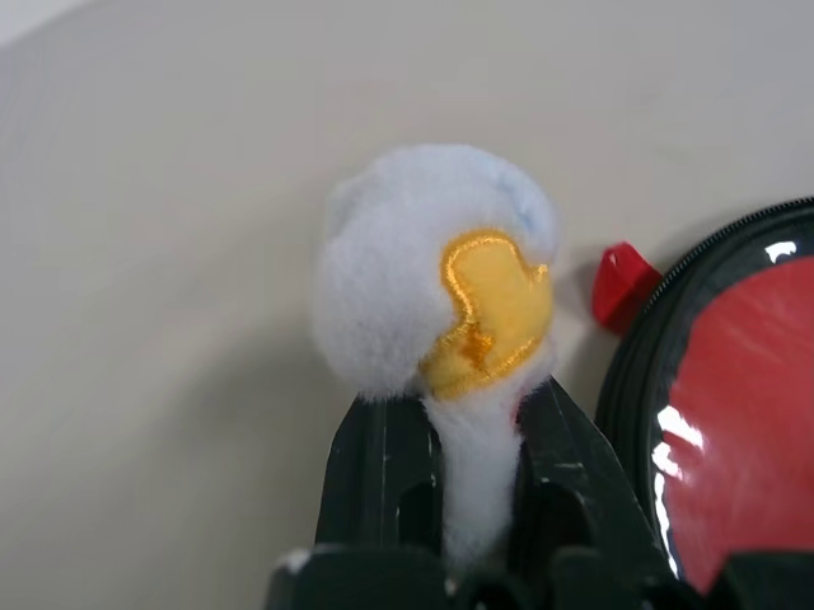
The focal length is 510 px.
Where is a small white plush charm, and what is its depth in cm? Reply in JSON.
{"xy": [434, 304], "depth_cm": 6.6}
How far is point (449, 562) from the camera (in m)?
0.068
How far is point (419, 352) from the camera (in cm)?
6.8
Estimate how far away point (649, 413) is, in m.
0.124
